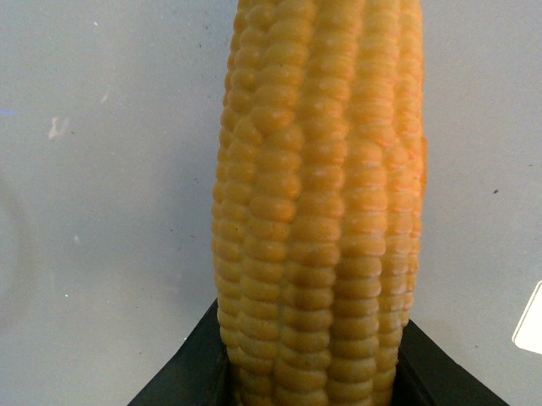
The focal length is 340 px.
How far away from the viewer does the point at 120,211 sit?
0.14 m

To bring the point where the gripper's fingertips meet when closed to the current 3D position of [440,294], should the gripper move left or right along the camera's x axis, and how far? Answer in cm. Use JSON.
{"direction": "right", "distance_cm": 5.7}

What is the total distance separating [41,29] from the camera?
13.1cm

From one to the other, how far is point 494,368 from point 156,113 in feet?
0.54

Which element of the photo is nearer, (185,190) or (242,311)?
(242,311)

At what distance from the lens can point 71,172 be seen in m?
0.14

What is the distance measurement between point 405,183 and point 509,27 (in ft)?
0.32

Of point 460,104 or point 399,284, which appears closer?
point 399,284

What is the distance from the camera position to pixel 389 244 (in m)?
0.06

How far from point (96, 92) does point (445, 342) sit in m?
0.17

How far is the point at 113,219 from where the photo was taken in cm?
13.7

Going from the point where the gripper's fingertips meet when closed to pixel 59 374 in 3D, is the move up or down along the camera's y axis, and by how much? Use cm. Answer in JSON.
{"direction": "down", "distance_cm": 5.2}

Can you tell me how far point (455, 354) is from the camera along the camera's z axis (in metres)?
0.13

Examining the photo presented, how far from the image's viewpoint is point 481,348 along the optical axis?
0.13m

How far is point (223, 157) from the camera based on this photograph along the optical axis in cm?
6.7

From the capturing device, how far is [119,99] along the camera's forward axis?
131 mm

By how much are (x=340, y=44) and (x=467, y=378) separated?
0.212ft

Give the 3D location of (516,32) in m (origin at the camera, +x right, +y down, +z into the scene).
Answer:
(0.084, -0.060, 0.115)

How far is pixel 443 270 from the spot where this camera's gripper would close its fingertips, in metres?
0.06

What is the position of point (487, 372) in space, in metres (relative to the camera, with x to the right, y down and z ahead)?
(0.083, 0.064, 0.129)

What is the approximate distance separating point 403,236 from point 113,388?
146mm

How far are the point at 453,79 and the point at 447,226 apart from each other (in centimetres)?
5.3

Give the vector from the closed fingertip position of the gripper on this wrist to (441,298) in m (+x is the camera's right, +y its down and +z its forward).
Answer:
(0.057, 0.012, 0.027)

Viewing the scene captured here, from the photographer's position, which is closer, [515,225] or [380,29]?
[380,29]

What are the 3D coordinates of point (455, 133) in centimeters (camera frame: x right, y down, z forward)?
(6.6, -2.7, 12.0)
